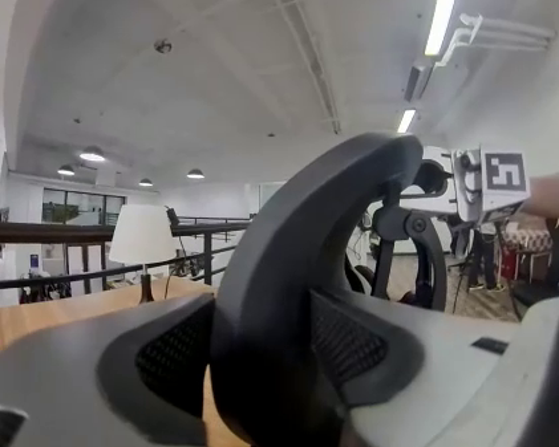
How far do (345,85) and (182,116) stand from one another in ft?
12.24

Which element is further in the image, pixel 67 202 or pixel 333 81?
pixel 67 202

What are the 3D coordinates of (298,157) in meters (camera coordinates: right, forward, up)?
(0.554, 5.461, 1.868)

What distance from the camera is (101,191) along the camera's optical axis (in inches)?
192.08

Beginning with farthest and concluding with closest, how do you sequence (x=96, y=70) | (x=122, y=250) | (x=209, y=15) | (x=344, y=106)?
(x=344, y=106) > (x=96, y=70) > (x=209, y=15) > (x=122, y=250)

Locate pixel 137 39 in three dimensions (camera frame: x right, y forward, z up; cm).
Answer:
(-193.0, 164.0, 255.0)

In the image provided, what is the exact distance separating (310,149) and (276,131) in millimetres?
1081

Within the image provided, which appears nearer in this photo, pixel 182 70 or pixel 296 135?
pixel 182 70

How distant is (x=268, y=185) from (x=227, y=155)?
62.85 inches

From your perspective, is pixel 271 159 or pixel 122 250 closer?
pixel 122 250

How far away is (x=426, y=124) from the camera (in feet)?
13.00

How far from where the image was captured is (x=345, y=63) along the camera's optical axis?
100.03 inches

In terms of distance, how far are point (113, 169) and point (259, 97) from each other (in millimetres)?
5116

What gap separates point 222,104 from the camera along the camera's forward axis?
3.76m

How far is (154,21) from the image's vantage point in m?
1.46

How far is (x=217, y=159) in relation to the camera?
5818mm

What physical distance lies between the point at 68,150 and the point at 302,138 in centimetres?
718.9

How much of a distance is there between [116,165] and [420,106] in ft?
27.33

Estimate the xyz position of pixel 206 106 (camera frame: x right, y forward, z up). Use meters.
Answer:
(-1.598, 3.788, 2.608)

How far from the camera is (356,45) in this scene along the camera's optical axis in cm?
214.9

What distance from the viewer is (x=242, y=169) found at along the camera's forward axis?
5.73 metres

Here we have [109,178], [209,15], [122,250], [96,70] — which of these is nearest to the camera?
[122,250]

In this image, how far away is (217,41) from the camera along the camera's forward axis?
6.720ft
